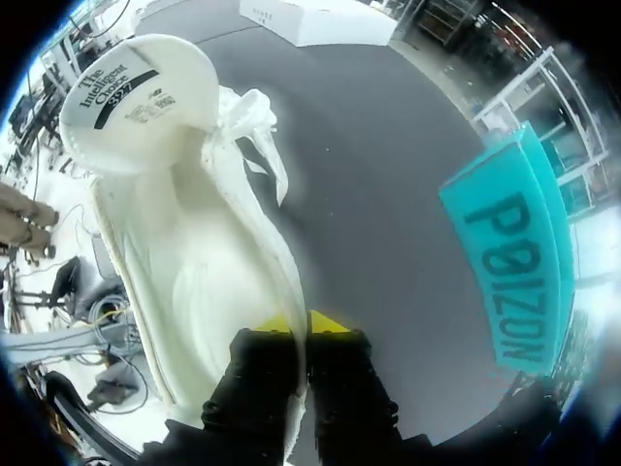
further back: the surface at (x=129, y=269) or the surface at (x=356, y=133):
The surface at (x=356, y=133)
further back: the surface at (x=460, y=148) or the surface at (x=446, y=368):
The surface at (x=460, y=148)
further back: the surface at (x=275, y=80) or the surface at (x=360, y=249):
The surface at (x=275, y=80)
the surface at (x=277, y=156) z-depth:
8.2 inches
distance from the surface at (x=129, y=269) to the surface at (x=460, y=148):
21.6 inches
